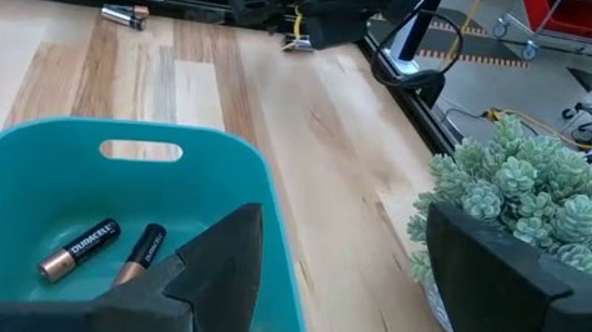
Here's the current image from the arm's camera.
### How far off is the copper-topped Duracell battery seen at [83, 247] from the fingertips in each gripper direction?
Looks like 143 millimetres to the left, 83 millimetres down and 108 millimetres forward.

### How far to go forward till I'm level with the small green plant seen at [525, 182]?
About 99 millimetres along the axis.

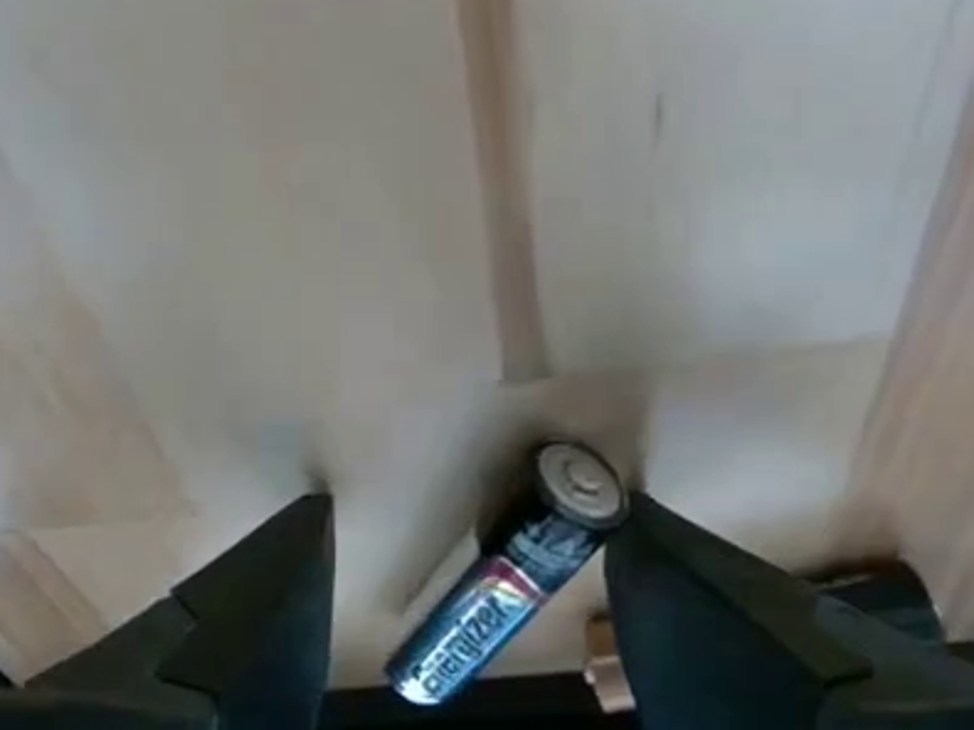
### How far off is the battery seen at [563, 511] from the fingertips in each gripper direction?
Looks like 10 millimetres to the right, 9 millimetres up and 11 millimetres back.

